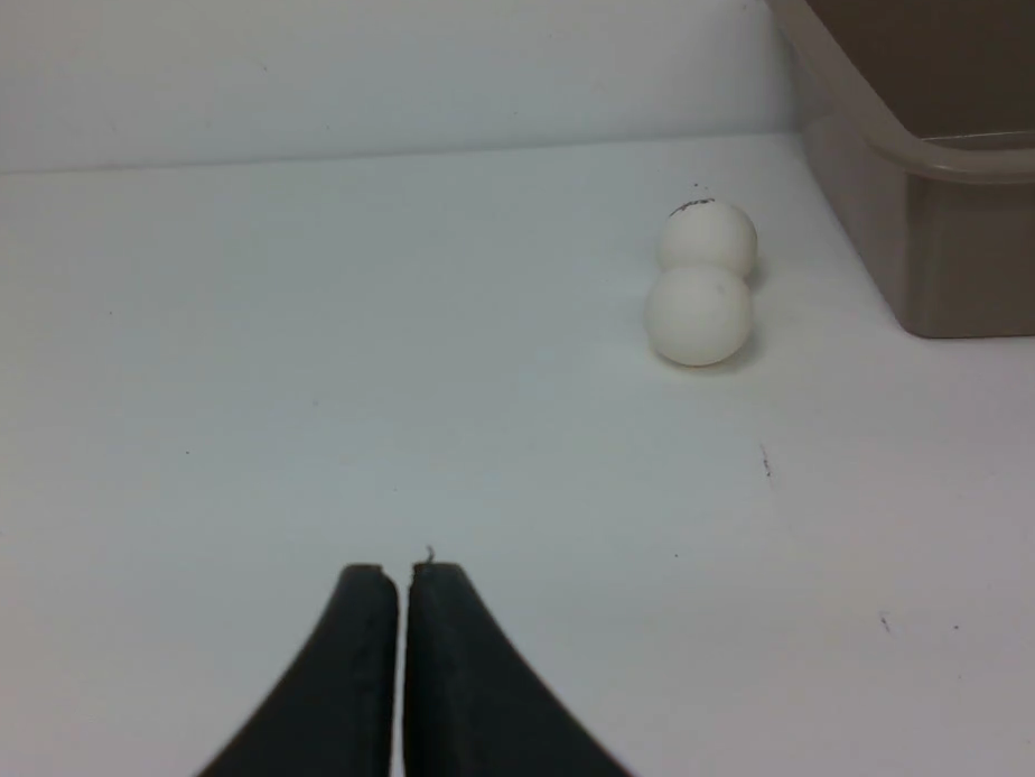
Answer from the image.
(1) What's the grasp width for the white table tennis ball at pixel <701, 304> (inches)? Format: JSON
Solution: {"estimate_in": 1.5}
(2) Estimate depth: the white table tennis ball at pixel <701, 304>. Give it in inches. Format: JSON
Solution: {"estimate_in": 14.9}
